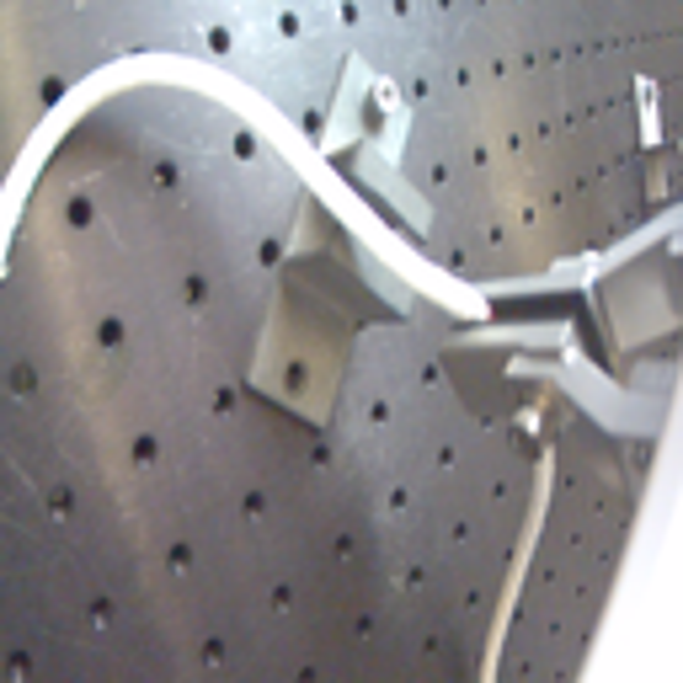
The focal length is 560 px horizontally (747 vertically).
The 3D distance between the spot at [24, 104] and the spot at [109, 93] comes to 2.2 centimetres.
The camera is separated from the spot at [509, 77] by 22.7 centimetres.
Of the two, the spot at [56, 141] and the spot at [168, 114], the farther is the spot at [168, 114].
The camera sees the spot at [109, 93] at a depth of 12.4 centimetres.
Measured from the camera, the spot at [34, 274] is 12.2 centimetres away.
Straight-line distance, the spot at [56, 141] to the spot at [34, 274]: 2.5 centimetres.
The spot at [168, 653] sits 14.2 centimetres from the camera.
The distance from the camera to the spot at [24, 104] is 11.8 centimetres.
